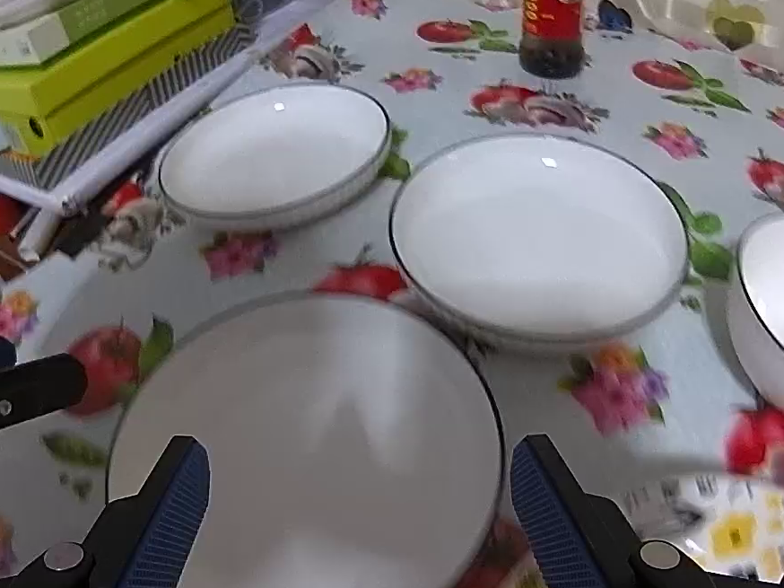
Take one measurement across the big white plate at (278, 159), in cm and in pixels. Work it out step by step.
Physical span ≈ 17.5 cm
Opposite edges: (163, 196), (389, 121)
Span in the image = √((389 − 163)² + (196 − 121)²) = 238 px
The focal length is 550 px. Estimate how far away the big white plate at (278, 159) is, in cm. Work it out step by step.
Distance = focal length × physical span ÷ span in the image = 550 × 17.5 ÷ 238 = 40.4 cm
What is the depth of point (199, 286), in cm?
34.5
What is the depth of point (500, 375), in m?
0.269
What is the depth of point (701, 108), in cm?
41.4
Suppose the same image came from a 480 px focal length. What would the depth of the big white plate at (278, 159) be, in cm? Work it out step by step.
Distance = focal length × physical span ÷ span in the image = 480 × 17.5 ÷ 238 = 35.3 cm
